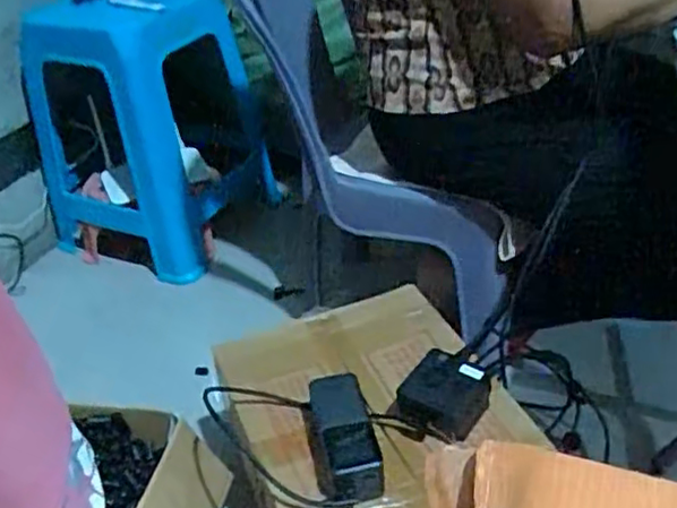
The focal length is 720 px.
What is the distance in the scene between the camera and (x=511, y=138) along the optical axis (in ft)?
2.775

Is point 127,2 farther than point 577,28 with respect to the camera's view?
Yes

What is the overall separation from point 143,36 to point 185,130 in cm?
39.7

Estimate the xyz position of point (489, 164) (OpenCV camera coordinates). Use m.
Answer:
(0.192, -0.113, 0.910)

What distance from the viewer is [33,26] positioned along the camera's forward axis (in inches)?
48.46

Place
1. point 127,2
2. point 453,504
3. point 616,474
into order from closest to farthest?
point 616,474
point 453,504
point 127,2

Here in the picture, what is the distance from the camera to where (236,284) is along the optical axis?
1322mm

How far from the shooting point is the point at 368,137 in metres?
1.029

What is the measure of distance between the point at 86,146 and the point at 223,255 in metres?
0.323

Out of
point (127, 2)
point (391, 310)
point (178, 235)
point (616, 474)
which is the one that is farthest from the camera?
point (178, 235)

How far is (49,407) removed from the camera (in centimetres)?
29.0

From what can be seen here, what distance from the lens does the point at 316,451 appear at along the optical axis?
70.4cm

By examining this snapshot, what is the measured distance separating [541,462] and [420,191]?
572 millimetres

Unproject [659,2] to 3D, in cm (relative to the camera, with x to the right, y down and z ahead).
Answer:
(33.4, -26.1, 74.5)

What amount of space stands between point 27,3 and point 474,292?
89.2 centimetres

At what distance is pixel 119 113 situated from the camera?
4.019 feet

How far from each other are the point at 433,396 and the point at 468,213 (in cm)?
25.6

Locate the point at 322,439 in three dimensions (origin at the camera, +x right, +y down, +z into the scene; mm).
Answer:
(-16, 181, 705)

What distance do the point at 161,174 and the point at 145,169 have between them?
31 millimetres

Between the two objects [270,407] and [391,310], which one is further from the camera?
[391,310]

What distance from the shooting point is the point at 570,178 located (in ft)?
2.682

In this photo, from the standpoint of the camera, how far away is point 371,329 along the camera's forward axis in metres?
0.869
